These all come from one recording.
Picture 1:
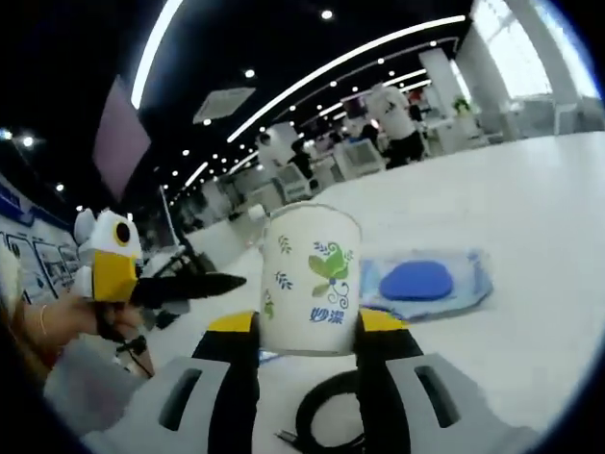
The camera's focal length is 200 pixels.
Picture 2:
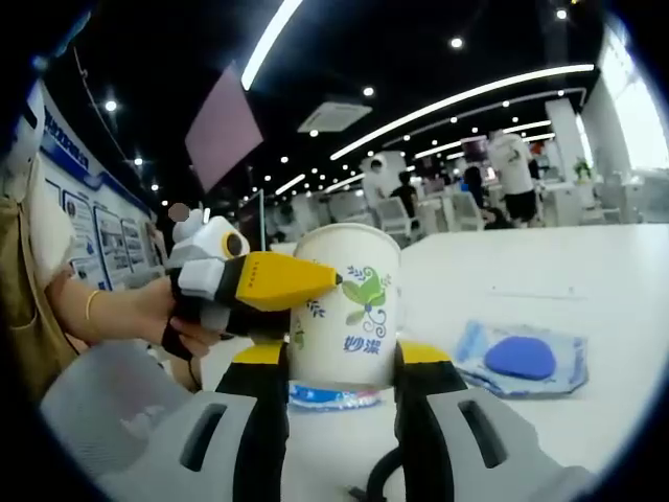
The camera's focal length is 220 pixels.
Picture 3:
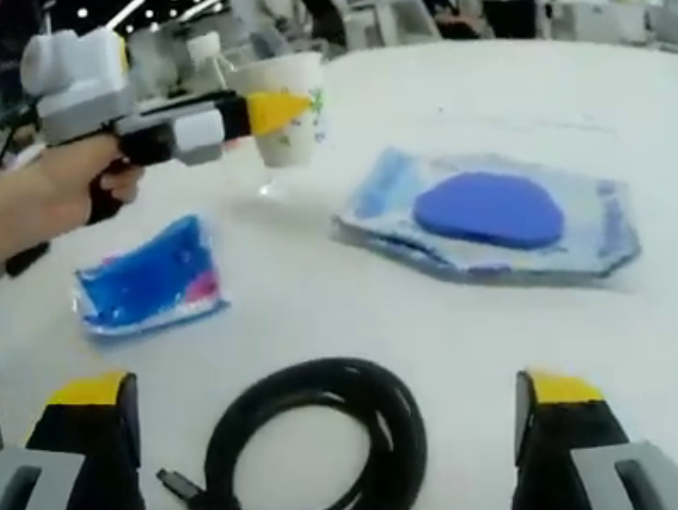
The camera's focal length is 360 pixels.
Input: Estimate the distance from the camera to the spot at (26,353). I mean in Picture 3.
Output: Roughly 25 cm from the viewpoint.
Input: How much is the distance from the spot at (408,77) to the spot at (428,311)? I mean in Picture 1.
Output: Close to 611 cm.
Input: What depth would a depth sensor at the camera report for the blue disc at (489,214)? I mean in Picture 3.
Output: The blue disc at (489,214) sits about 23 cm away.
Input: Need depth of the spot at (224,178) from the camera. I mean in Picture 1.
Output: The spot at (224,178) sits about 486 cm away.
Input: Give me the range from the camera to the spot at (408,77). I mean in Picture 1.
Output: Roughly 383 cm.
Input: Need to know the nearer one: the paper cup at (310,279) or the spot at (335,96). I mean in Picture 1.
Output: The paper cup at (310,279) is the nearer one.
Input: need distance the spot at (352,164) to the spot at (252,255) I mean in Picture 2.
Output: Best guess: 525 cm.
